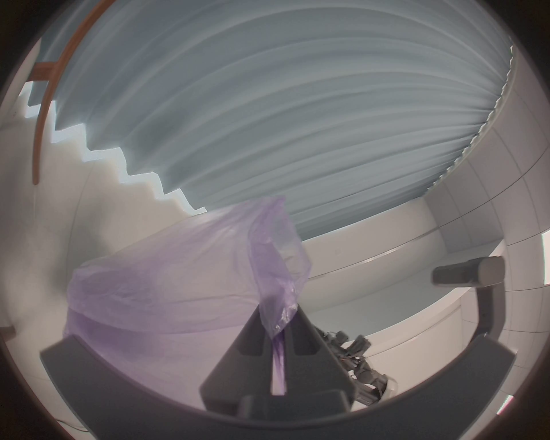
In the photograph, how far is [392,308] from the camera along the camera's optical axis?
135.5cm

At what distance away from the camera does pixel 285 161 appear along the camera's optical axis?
2.358 ft

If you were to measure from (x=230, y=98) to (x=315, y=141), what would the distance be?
17.09 inches

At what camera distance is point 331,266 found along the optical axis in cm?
195.6

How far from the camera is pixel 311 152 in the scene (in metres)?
0.696

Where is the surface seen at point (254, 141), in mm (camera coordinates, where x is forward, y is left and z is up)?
(558, 85, 318)

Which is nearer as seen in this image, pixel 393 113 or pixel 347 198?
pixel 393 113

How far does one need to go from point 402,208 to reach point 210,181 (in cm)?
238.5

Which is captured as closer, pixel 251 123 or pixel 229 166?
pixel 251 123

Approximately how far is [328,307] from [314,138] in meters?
2.077

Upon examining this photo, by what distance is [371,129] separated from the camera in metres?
0.571

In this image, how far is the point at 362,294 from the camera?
170.8 cm

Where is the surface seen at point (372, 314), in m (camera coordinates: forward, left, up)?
(1.431, -1.183, -1.162)

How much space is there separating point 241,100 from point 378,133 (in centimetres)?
67.0

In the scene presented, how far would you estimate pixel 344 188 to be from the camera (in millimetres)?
1055

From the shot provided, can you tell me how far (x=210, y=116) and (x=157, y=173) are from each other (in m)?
0.454

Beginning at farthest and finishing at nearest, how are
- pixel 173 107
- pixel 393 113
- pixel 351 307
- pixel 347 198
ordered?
pixel 351 307 → pixel 347 198 → pixel 393 113 → pixel 173 107

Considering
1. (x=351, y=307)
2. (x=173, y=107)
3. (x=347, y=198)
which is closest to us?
(x=173, y=107)

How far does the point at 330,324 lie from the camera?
5.169 ft

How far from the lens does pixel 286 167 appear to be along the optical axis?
0.734 meters

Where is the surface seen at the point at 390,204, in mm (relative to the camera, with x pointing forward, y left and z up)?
(1601, -1471, 207)

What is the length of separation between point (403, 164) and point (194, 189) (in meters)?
1.431

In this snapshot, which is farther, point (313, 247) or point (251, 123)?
point (313, 247)
